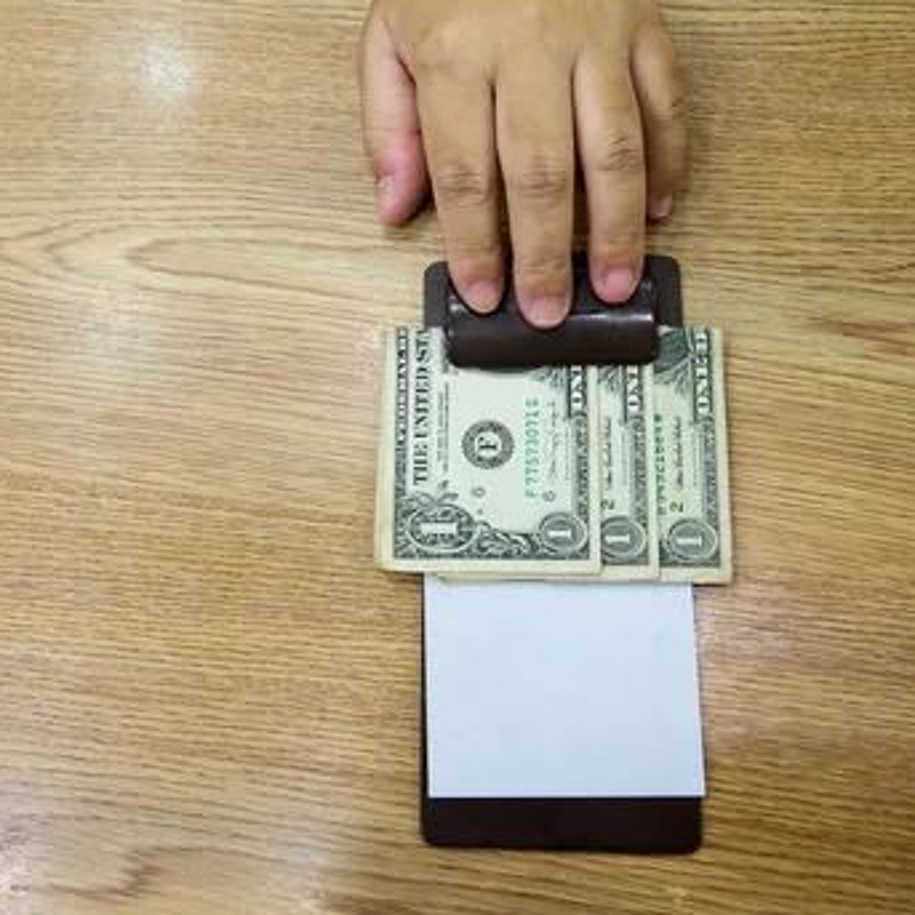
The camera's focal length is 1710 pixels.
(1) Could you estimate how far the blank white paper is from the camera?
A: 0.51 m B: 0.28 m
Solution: A: 0.51 m
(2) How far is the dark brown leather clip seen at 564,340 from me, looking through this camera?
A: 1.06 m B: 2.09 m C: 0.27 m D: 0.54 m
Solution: D: 0.54 m
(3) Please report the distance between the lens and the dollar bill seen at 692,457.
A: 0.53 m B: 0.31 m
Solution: A: 0.53 m
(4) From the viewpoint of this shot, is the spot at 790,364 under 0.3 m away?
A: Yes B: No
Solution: B: No
